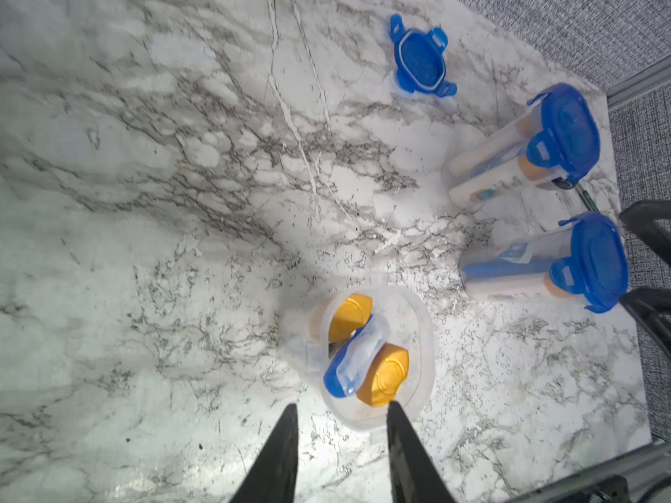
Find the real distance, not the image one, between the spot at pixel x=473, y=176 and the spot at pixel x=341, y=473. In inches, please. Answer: approx. 13.5 inches
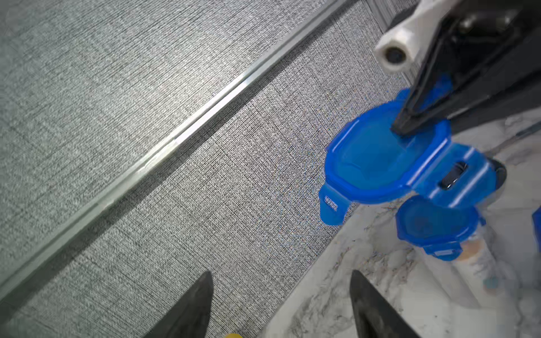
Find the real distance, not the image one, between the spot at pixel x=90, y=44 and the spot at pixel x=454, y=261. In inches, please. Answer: approx. 28.2 inches
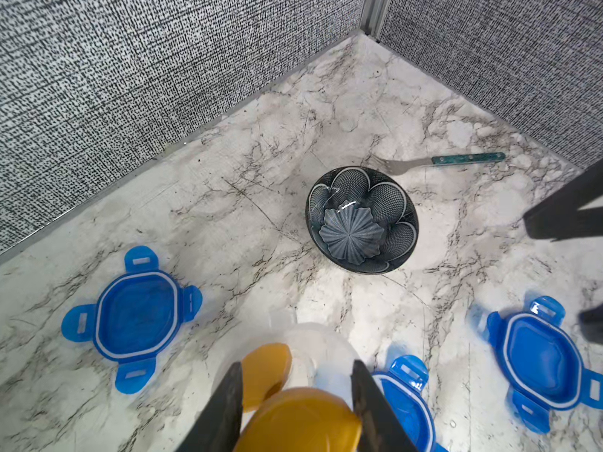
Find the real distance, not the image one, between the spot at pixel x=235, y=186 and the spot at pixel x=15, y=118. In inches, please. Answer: approx. 8.1 inches
